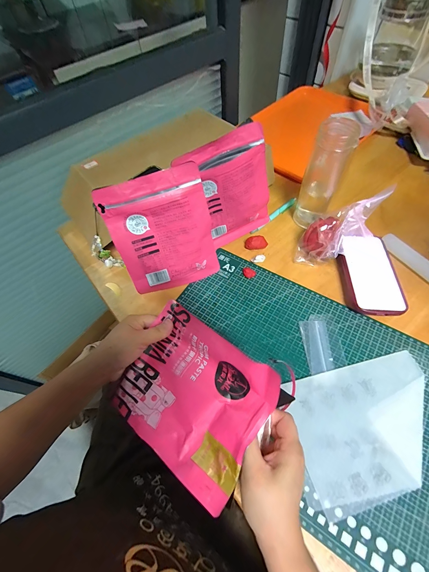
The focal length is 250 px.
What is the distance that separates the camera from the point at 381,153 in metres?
0.64

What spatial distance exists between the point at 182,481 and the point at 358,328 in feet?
1.08

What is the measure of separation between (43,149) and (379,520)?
30.95 inches

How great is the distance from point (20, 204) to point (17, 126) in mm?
148

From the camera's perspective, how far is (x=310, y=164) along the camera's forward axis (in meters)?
0.45

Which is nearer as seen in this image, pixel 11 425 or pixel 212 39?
pixel 11 425

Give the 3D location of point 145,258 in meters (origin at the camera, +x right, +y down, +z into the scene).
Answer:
(-0.114, -0.046, 0.420)

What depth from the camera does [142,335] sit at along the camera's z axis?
332mm

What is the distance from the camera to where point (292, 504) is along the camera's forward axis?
23.2cm

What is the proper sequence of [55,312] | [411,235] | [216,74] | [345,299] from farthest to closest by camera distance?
[55,312]
[216,74]
[411,235]
[345,299]

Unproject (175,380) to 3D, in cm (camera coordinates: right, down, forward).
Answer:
(-5.0, 11.8, 31.8)

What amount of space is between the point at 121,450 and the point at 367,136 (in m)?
0.91

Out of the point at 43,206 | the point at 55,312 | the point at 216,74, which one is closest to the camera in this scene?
the point at 43,206

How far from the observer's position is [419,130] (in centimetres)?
59.3

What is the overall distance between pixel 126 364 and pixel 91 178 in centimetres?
41.8

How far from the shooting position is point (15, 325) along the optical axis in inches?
28.57

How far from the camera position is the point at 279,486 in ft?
0.76

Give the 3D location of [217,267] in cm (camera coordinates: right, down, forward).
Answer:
(0.5, -3.5, 48.1)

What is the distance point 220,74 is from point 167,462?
0.83m

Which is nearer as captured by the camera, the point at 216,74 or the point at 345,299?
the point at 345,299

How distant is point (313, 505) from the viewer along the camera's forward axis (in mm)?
299

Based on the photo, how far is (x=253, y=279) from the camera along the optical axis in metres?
0.47

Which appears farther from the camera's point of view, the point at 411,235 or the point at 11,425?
the point at 411,235
